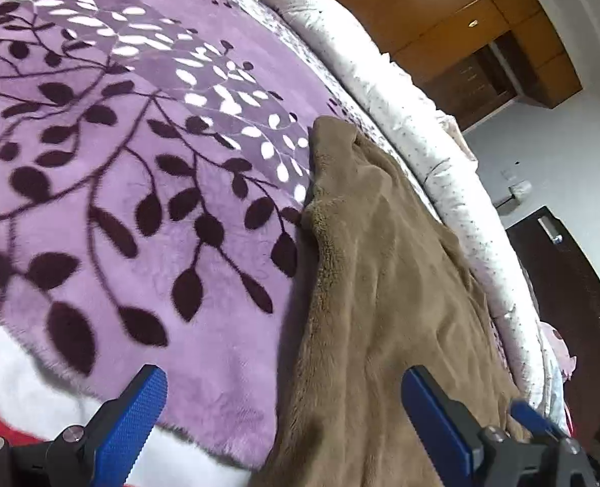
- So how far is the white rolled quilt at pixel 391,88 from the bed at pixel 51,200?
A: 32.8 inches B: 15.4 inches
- A
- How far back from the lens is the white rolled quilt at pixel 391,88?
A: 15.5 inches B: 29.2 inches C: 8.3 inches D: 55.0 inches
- B
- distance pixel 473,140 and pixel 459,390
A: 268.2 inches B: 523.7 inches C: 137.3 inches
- C
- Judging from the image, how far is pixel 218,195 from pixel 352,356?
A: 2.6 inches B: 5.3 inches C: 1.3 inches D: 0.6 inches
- B
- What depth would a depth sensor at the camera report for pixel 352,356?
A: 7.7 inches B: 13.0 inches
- A
